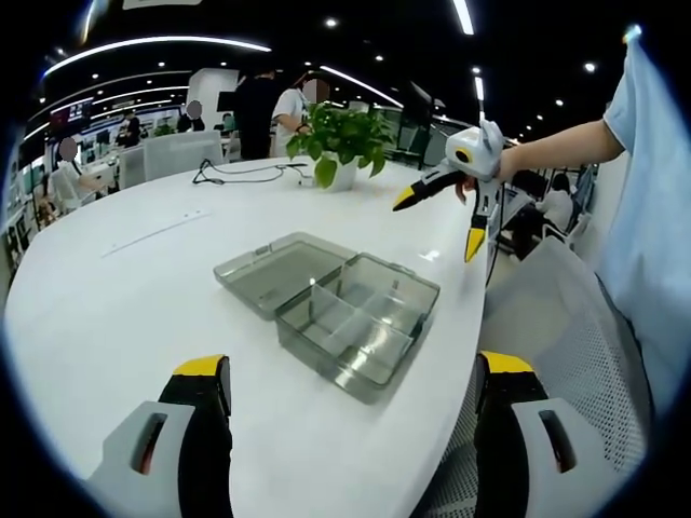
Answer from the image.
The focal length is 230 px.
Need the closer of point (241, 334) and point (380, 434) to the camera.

Point (380, 434).

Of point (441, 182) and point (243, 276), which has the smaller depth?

Point (243, 276).

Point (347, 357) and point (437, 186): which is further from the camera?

Point (437, 186).

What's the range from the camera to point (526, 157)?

Approximately 25.9 centimeters.

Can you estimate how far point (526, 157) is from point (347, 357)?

Approximately 39.1 centimeters.

